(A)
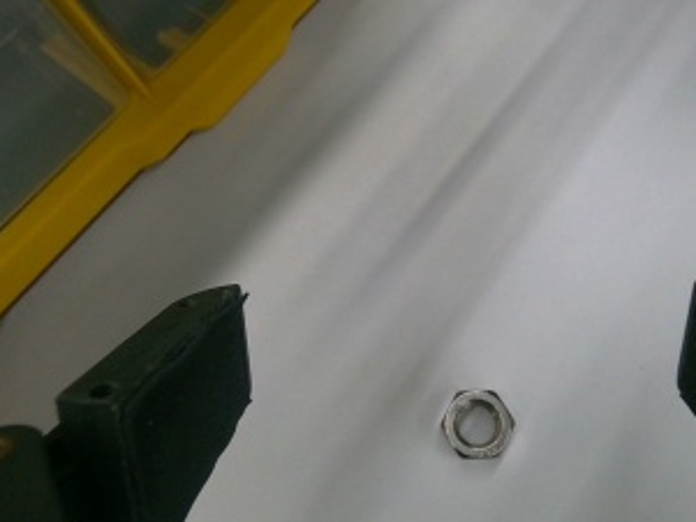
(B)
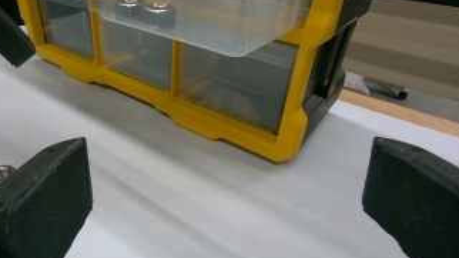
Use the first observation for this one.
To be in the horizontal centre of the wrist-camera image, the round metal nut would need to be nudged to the left.
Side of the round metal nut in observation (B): left.
